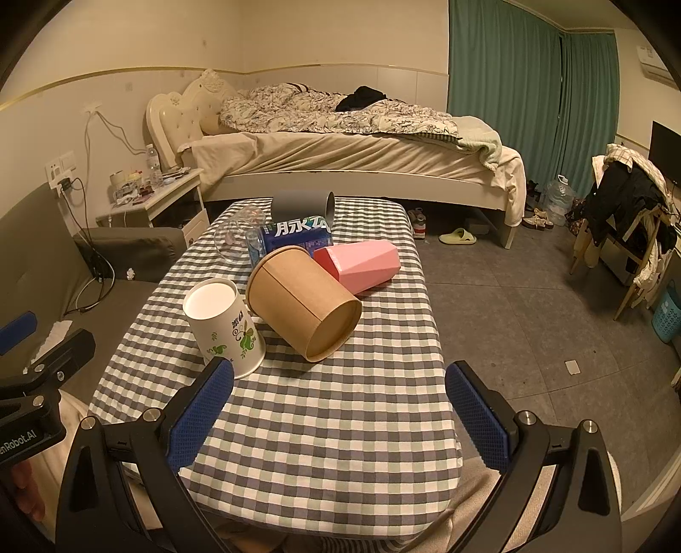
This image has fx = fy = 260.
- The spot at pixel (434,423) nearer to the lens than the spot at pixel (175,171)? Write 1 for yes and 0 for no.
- 1
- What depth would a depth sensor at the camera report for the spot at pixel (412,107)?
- That's 146.9 cm.
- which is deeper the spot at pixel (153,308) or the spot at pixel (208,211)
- The spot at pixel (208,211) sits farther back.
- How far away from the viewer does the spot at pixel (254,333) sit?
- The spot at pixel (254,333) sits about 24.3 cm away.
